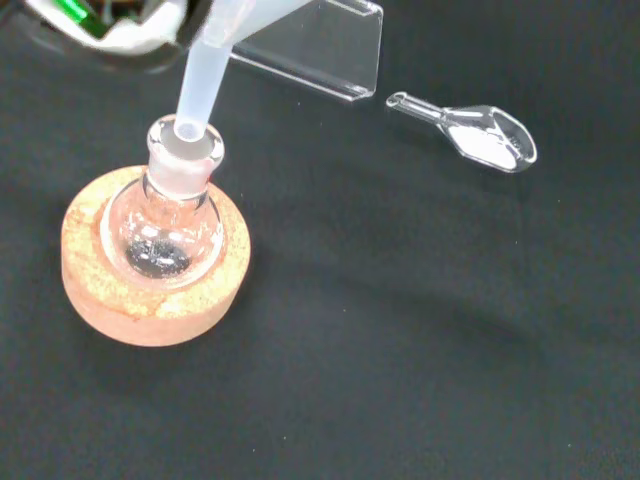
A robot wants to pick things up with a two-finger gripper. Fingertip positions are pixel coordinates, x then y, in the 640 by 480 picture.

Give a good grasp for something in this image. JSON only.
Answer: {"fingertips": [[453, 158], [467, 101]]}

